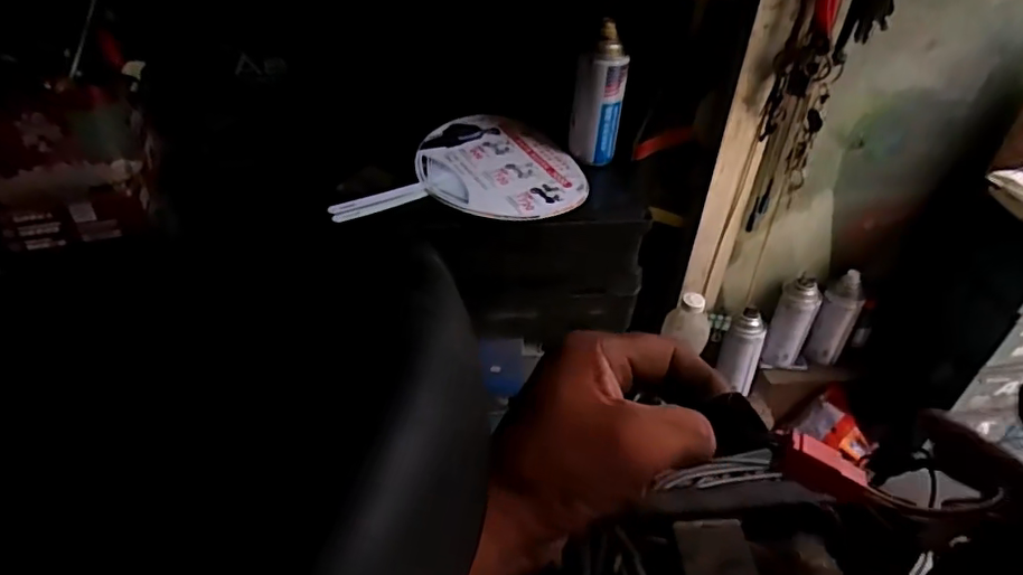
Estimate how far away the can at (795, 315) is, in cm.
99.8
